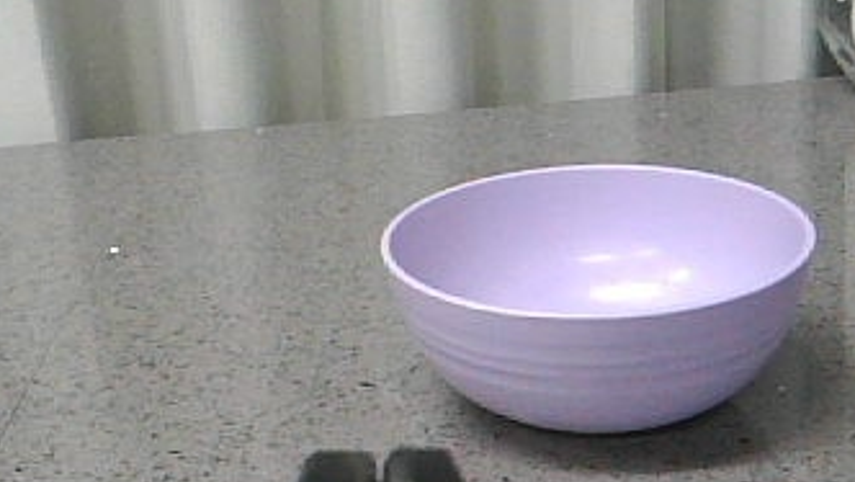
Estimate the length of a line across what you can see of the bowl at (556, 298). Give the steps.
Actual size ≈ 11.7 cm
Endpoints: (397, 298), (799, 298)
Apparent size = 799 - 397 = 402 px
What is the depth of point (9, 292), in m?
0.57
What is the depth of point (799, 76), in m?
0.81
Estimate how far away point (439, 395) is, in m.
0.44
